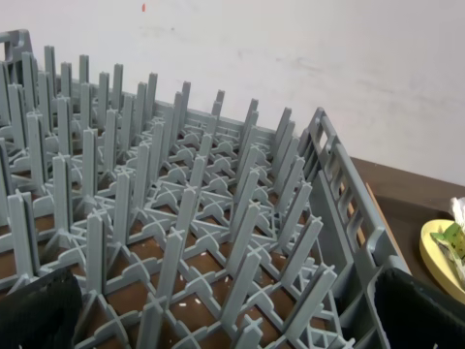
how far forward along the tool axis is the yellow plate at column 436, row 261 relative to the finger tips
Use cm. 22.6 cm
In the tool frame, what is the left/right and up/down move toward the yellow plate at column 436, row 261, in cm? right: 26.0 cm / down: 19.1 cm
